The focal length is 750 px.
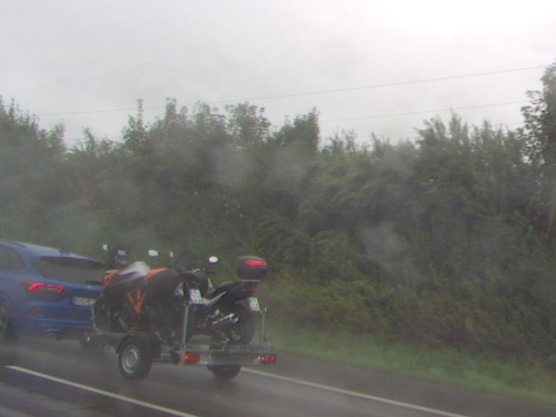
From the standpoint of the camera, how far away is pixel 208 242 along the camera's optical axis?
27.6m

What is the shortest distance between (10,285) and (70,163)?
25.8 metres

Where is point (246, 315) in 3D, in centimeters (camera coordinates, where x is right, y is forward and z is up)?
(-36, 934, -125)

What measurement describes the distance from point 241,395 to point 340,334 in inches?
440

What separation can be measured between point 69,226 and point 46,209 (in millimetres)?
4723

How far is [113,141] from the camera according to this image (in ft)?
123

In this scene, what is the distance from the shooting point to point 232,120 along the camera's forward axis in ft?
102

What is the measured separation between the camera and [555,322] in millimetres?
17245

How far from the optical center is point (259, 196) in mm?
28073

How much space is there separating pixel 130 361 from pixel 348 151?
17.9 meters

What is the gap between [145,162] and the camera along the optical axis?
33704mm

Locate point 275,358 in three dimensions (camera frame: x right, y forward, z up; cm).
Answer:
(-3, 965, -184)

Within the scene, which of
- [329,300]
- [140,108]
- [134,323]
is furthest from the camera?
[140,108]

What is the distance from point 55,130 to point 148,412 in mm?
32483

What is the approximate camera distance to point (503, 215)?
71.2 feet

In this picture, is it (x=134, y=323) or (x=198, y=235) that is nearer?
(x=134, y=323)

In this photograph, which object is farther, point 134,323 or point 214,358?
point 134,323

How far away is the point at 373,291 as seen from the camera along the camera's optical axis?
67.9ft

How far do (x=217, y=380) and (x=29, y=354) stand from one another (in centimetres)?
361

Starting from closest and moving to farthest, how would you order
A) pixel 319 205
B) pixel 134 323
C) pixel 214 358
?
pixel 214 358, pixel 134 323, pixel 319 205

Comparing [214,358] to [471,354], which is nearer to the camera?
[214,358]

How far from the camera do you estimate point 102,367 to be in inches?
433

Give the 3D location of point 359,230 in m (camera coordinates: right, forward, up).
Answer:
(2.71, 25.22, -0.70)
